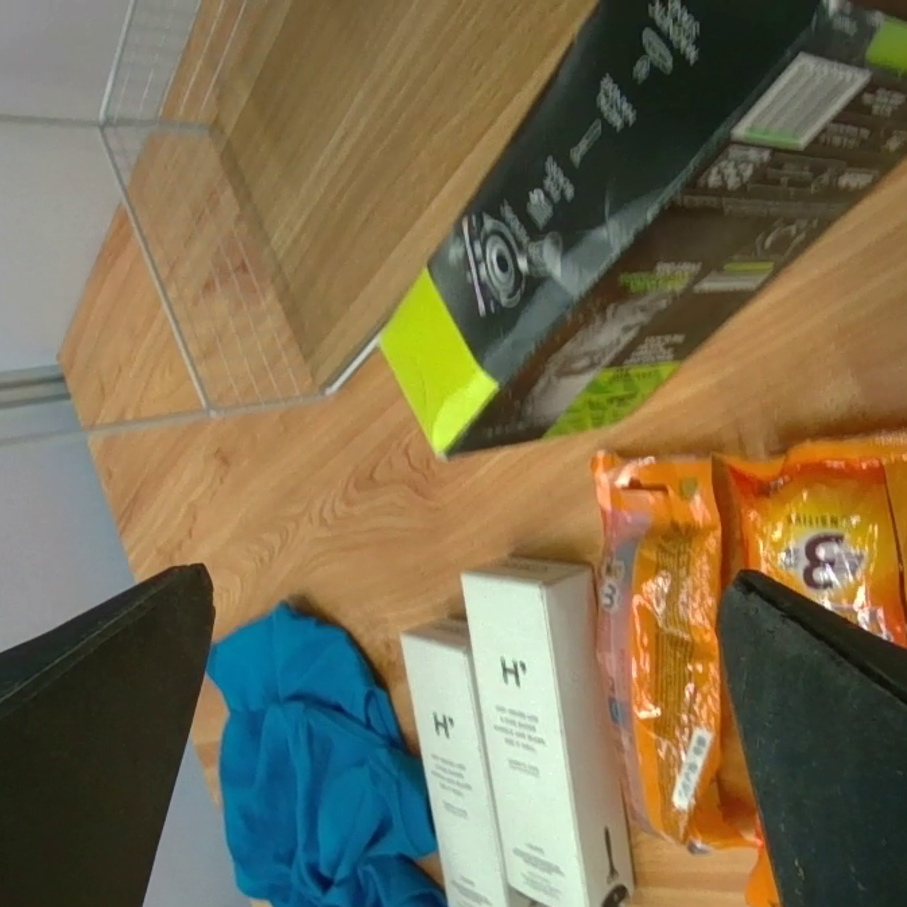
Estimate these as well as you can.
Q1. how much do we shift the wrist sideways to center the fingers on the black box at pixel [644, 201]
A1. Compared with the fingertips, the black box at pixel [644, 201] sits off to the side by 46 millimetres to the right.

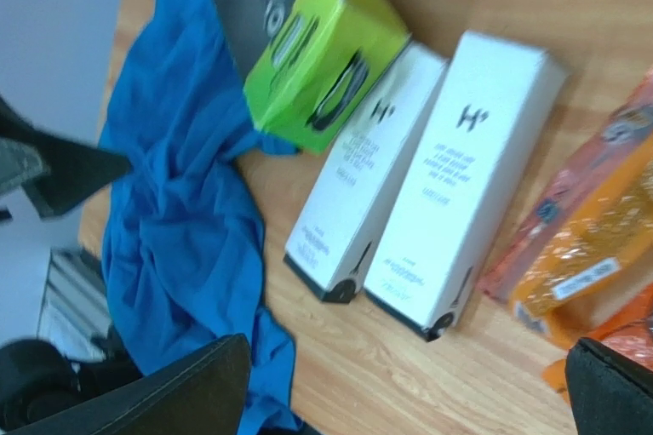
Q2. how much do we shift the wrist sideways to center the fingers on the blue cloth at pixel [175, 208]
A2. Compared with the fingertips, the blue cloth at pixel [175, 208] sits off to the side by 210 millimetres to the left.

